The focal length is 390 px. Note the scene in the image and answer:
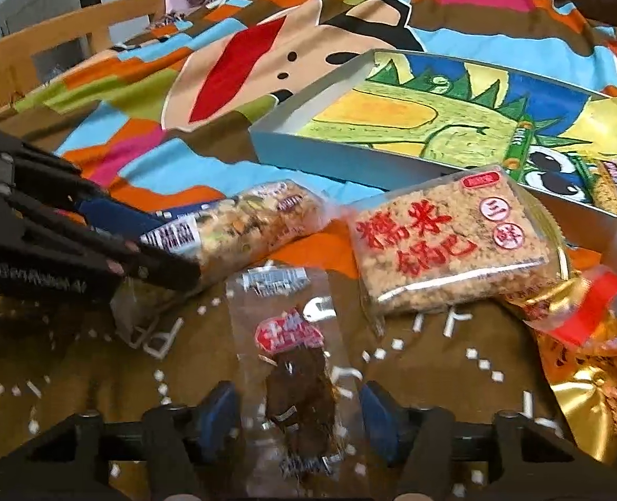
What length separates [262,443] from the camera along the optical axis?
13.5cm

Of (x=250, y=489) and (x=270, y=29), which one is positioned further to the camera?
(x=270, y=29)

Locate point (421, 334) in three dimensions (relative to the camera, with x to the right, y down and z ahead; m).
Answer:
(0.054, 0.039, 0.178)

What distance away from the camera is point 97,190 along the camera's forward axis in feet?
0.672

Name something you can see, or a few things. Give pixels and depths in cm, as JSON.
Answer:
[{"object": "jerky packet", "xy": [295, 369], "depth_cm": 15.4}]

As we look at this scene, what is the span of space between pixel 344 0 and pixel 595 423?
1.948 ft

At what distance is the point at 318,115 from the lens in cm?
40.3

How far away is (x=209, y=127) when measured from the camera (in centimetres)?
36.5

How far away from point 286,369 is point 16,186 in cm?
16.3

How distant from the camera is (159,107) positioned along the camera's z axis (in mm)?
418

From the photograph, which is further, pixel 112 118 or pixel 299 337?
pixel 112 118

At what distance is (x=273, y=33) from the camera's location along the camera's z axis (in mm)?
483

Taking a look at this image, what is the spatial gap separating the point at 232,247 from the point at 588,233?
216 millimetres

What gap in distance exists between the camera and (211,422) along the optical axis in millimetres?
95

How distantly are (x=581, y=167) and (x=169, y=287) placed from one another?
1.060ft

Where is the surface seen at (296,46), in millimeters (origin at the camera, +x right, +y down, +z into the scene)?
(-14, -274, 478)

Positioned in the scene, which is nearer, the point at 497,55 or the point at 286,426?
the point at 286,426

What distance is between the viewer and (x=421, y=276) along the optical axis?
7.07 inches
